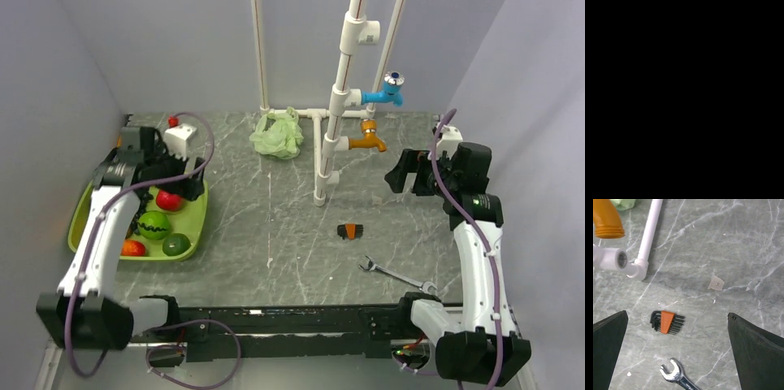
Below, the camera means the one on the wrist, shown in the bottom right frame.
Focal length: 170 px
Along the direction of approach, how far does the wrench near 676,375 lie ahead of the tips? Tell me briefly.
0.9 inches ahead.
